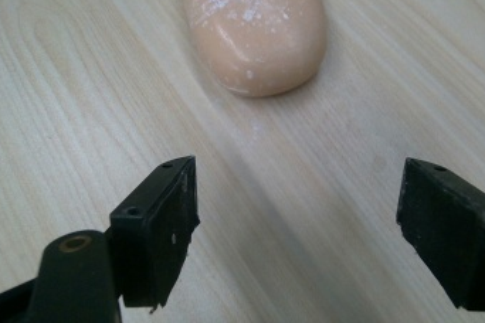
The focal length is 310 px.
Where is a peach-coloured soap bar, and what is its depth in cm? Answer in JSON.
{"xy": [255, 21], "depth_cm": 11.9}
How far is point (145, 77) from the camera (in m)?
0.144
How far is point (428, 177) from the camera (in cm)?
8.0
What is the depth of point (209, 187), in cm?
13.3
